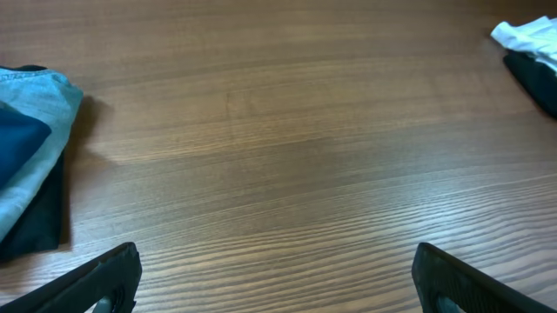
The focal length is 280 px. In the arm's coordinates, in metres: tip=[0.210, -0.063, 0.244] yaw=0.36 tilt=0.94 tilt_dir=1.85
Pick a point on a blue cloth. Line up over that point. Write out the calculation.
Blue cloth: at (39, 94)
Spot straight below the gripper: (251, 288)
Offset right in the picture ≈ -0.263 m
Offset up in the picture ≈ 0.199 m
Picture right, in the arm's axes = (cos(yaw), sin(yaw)) = (cos(0.36), sin(0.36)) = (0.936, 0.352)
Picture up, in the arm's axes = (-sin(yaw), cos(yaw)) = (-0.352, 0.936)
Move = offset right × picture right + offset up × picture up = -0.263 × (0.936, 0.352) + 0.199 × (-0.352, 0.936) = (-0.316, 0.094) m
Target = tip + move = (0.210, -0.063) + (-0.316, 0.094) = (-0.106, 0.031) m
Length of the move = √((-0.316)² + 0.094²) = 0.330 m
Lined up before moving (within 0.02 m)? 0.330 ≥ 0.02, so no
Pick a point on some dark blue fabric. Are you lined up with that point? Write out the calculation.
Dark blue fabric: at (23, 131)
Spot straight below the gripper: (251, 288)
Offset right in the picture ≈ -0.241 m
Offset up in the picture ≈ 0.135 m
Picture right, in the arm's axes = (cos(yaw), sin(yaw)) = (cos(0.36), sin(0.36)) = (0.936, 0.352)
Picture up, in the arm's axes = (-sin(yaw), cos(yaw)) = (-0.352, 0.936)
Move = offset right × picture right + offset up × picture up = -0.241 × (0.936, 0.352) + 0.135 × (-0.352, 0.936) = (-0.273, 0.042) m
Target = tip + move = (0.210, -0.063) + (-0.273, 0.042) = (-0.063, -0.021) m
Length of the move = √((-0.273)² + 0.042²) = 0.276 m
Lined up (within 0.02 m)? 0.276 ≥ 0.02, so no
